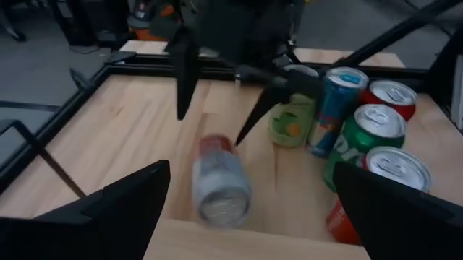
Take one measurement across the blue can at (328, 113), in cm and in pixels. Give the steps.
Physical size ≈ 13.7 cm
Opposite edges: (309, 150), (352, 68)
Size in the image = sqrt((352 - 309)^2 + (150 - 68)^2) = 93 px
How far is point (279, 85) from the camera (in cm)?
22.3
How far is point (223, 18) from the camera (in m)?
0.177
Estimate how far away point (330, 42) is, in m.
2.449
